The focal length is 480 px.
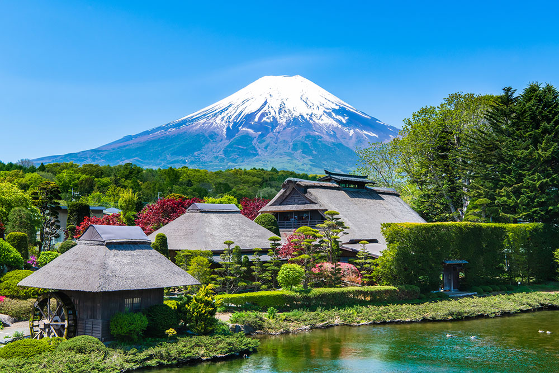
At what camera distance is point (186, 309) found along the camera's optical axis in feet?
70.7

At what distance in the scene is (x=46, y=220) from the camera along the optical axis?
4400cm

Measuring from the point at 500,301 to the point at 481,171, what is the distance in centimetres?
1686

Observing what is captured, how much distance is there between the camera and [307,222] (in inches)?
1716

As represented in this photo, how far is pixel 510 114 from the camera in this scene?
4544 cm

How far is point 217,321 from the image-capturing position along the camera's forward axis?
22.2m

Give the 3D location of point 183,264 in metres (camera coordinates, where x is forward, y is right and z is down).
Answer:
(31.58, -6.24, 5.06)

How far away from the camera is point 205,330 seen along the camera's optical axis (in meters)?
21.4

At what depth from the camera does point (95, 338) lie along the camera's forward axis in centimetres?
1817

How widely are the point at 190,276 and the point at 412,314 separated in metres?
14.1

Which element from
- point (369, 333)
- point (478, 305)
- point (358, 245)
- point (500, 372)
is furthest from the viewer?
point (358, 245)

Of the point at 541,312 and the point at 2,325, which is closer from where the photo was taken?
the point at 2,325

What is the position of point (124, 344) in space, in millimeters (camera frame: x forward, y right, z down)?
(19094, -6109, 6209)

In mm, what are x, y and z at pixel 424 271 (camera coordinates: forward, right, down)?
(33781, 10069, 5921)

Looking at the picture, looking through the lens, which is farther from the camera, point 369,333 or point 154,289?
point 369,333

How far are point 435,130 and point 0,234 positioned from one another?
42491 mm

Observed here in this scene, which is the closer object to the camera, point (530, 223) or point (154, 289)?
point (154, 289)

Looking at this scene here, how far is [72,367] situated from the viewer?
53.2 feet

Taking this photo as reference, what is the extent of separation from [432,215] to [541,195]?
629 inches

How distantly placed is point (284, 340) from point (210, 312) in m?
4.07

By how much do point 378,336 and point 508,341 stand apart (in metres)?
6.01

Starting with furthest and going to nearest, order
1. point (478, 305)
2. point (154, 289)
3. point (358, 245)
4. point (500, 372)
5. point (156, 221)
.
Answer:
point (156, 221) → point (358, 245) → point (478, 305) → point (154, 289) → point (500, 372)

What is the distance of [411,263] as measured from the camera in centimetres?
3338
